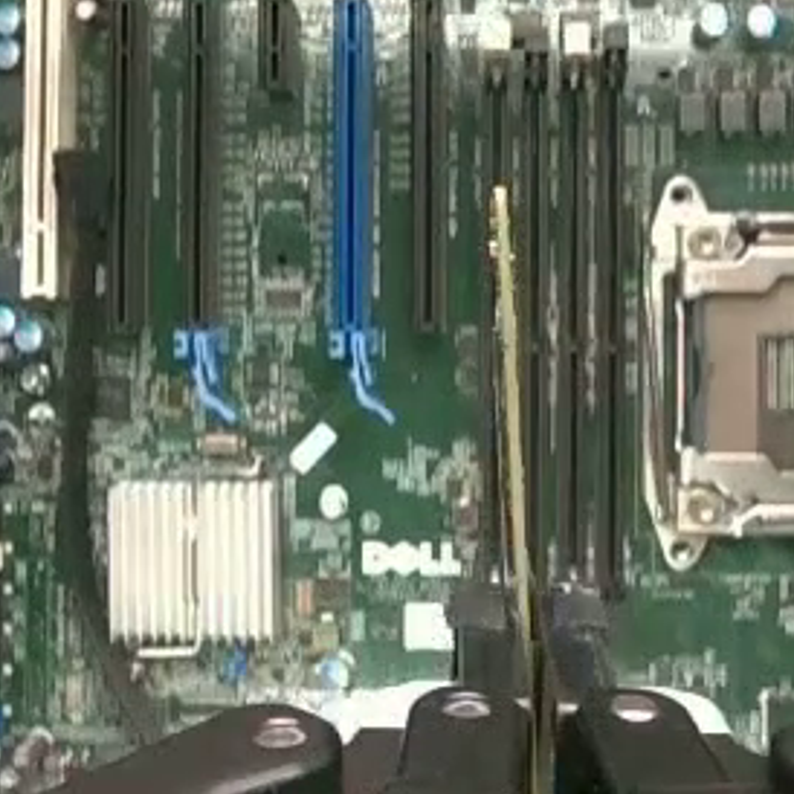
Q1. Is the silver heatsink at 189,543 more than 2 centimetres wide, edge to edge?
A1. yes

